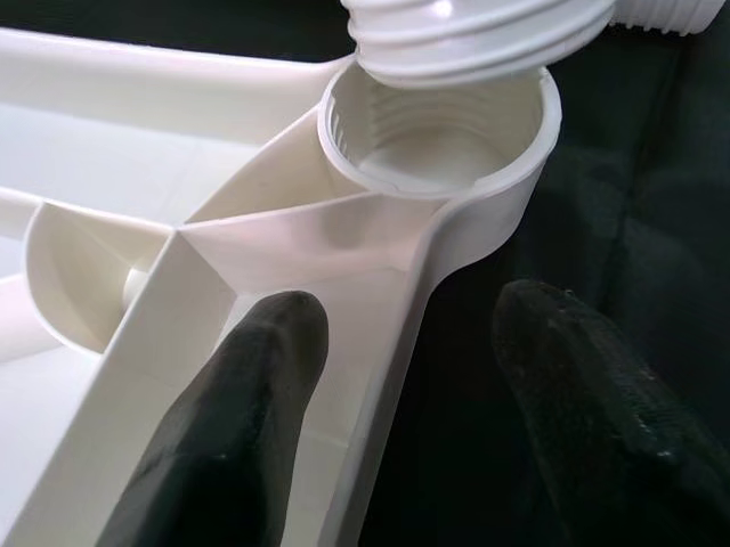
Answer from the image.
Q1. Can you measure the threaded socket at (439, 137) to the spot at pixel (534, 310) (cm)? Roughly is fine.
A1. 7 cm

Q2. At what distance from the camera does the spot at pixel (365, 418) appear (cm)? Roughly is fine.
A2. 7 cm

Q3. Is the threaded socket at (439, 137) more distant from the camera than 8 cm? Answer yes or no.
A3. yes

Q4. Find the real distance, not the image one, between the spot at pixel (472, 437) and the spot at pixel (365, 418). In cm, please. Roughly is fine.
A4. 3 cm

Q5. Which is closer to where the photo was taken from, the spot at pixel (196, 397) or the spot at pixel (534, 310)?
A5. the spot at pixel (196, 397)

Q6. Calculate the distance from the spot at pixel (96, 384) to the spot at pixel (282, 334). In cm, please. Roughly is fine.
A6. 3 cm

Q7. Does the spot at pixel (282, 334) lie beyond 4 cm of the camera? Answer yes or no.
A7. yes

